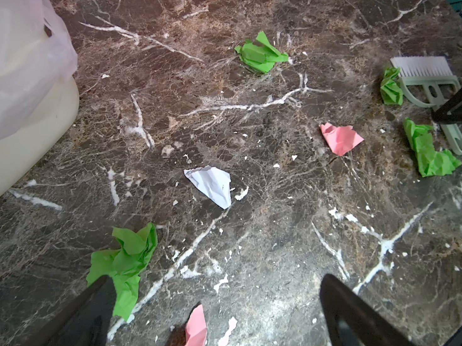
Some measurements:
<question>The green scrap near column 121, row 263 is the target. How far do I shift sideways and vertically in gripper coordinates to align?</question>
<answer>8.2 centimeters to the left / 7.1 centimeters down</answer>
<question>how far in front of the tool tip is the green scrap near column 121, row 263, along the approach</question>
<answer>7.2 centimeters</answer>
